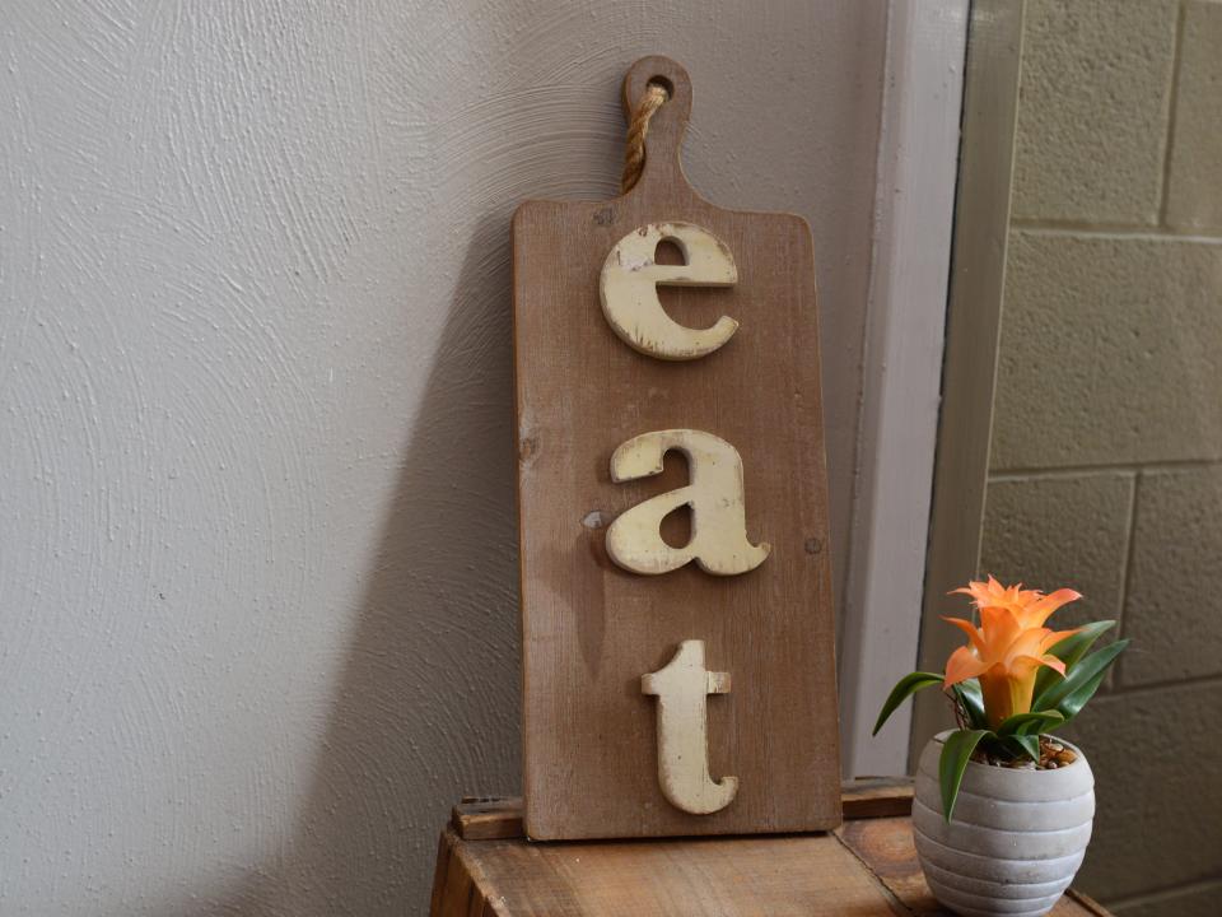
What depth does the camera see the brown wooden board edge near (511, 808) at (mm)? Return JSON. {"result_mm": 1315}
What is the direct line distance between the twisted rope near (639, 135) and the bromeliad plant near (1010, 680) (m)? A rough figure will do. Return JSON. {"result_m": 0.48}
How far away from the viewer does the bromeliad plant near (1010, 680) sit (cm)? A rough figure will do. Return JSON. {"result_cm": 118}
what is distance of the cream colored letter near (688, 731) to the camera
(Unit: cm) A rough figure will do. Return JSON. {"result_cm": 131}
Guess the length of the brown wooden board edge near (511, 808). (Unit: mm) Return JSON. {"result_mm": 338}
